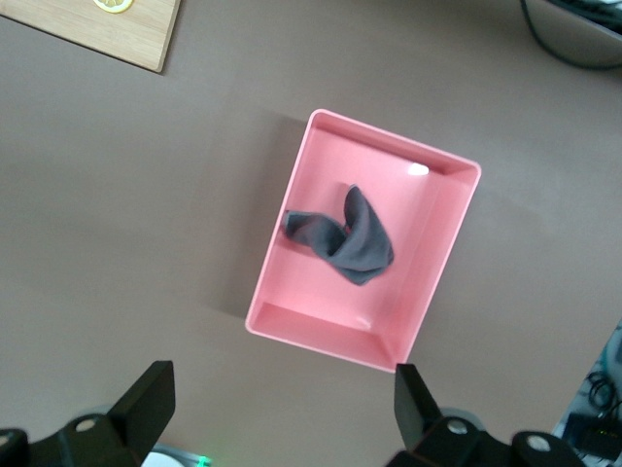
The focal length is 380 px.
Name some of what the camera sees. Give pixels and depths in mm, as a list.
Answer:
- bin (431, 271): 548 mm

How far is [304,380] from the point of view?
0.659 meters

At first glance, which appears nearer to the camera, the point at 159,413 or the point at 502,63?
the point at 159,413

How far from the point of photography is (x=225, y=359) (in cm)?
64.6

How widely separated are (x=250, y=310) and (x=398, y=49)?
44.3 cm

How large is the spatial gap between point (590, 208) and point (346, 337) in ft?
1.496

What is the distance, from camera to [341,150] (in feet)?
1.928

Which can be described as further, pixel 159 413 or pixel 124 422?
pixel 159 413

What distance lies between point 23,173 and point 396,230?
0.590m

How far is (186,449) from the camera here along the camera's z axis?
0.678 metres

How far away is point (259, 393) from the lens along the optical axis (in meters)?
0.660

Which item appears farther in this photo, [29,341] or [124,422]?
[29,341]

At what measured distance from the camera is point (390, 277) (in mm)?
630

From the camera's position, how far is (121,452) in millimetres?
90

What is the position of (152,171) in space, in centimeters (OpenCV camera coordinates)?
(-25.1, -9.8, 58.2)

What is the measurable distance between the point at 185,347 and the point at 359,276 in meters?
0.320

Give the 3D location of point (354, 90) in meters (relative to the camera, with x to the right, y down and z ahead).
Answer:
(0.062, -0.219, 0.571)

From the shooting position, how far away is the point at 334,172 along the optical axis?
594 mm
